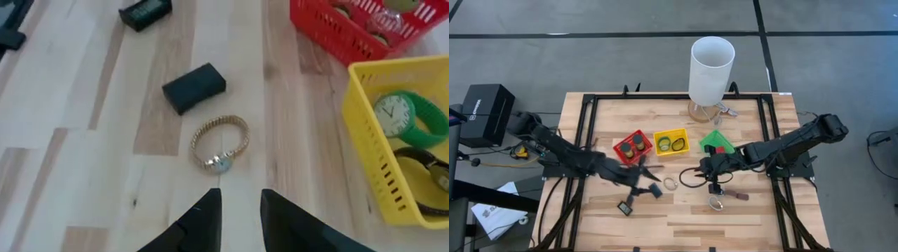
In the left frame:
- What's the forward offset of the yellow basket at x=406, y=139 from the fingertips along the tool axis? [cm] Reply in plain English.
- In the gripper's forward direction, the gap from the tips to the yellow basket at x=406, y=139 measures 15.1 centimeters.
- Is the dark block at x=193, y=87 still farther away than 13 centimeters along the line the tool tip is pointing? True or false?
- True
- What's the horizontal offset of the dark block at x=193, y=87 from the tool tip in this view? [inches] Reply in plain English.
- Seen from the wrist camera, the dark block at x=193, y=87 is offset from the fingertips by 1.4 inches to the left.
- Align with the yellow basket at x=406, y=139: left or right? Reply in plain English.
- In the photo, the yellow basket at x=406, y=139 is found to the right of the gripper.
